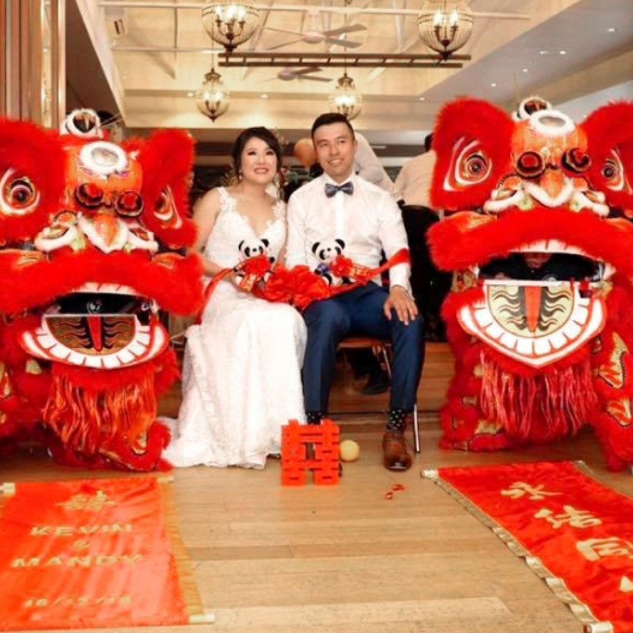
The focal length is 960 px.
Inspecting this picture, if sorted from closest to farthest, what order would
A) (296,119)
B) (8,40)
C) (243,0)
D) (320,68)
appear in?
(8,40) → (243,0) → (320,68) → (296,119)

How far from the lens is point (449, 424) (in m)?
3.54

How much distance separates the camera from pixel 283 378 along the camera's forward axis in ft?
11.1

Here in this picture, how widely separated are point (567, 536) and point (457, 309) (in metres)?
0.98

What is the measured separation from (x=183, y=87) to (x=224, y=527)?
11636mm

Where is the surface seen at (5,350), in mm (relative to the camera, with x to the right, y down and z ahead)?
(-978, 106, 3025)

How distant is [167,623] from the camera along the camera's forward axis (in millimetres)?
1900

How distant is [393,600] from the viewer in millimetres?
2051

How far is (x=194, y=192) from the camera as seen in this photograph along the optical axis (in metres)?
9.91

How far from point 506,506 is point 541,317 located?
0.67m

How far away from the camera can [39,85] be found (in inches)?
147

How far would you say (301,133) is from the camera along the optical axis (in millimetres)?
14355

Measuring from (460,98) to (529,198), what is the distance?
0.43 metres

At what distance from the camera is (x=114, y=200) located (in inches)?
117

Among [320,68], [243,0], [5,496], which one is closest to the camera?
[5,496]

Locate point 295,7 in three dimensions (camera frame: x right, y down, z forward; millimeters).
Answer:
(-215, -3141, 9732)

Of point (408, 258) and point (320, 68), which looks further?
point (320, 68)

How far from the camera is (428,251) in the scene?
5.55 metres

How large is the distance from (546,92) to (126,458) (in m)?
8.94

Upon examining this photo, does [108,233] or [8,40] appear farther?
[8,40]

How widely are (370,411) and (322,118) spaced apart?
4.44 feet

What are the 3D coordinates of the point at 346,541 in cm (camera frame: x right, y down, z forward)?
(8, 58, 248)

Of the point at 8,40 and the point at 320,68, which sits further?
the point at 320,68
